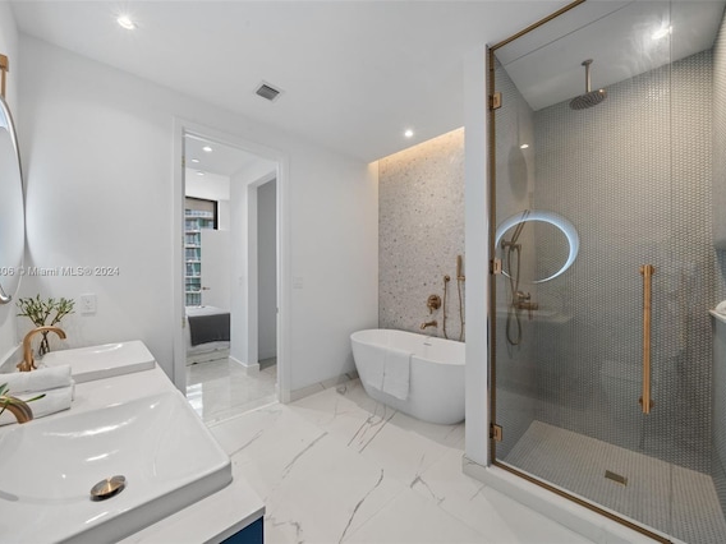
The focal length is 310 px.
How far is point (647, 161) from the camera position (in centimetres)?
148

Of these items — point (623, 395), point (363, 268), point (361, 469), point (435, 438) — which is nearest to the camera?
point (623, 395)

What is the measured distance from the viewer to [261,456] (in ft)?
6.74

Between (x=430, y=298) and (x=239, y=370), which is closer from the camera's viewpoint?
(x=430, y=298)

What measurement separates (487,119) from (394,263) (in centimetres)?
198

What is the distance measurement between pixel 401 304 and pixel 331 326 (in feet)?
2.74

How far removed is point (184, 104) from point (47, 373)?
195cm

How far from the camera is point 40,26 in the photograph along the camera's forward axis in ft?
5.31

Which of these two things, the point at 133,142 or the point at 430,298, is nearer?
the point at 133,142

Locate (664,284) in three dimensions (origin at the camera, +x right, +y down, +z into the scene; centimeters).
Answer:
(144, 6, 146)

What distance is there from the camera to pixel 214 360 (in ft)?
13.9

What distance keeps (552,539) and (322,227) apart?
2.73m

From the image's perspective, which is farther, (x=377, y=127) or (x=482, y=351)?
(x=377, y=127)

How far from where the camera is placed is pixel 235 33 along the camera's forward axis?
168cm

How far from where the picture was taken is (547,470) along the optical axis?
1.69 m

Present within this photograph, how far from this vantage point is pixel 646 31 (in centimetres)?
146

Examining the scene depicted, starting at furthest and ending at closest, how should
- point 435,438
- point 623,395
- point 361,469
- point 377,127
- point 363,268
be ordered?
point 363,268
point 377,127
point 435,438
point 361,469
point 623,395

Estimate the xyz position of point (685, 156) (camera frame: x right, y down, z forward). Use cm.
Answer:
(144, -52, 137)

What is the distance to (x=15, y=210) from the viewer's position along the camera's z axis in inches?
57.6

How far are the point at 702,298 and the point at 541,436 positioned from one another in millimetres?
1068

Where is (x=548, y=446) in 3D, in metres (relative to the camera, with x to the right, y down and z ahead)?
(1.07, 1.01, 1.77)

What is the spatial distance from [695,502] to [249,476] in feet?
7.33

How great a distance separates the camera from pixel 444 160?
123 inches
